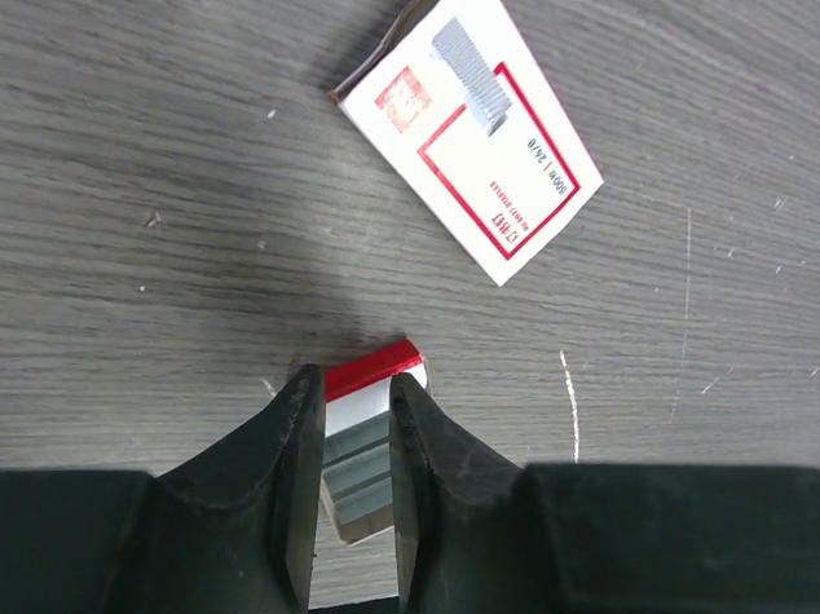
how far is the white-and-red packet near (448, 97) in front of gripper along the direction its pointing
Tell me briefly.
Answer:
Approximately 2.9 cm.
Check whether the end effector's approach axis comes within 3 cm of the white-and-red packet near (448, 97).
Answer:
no
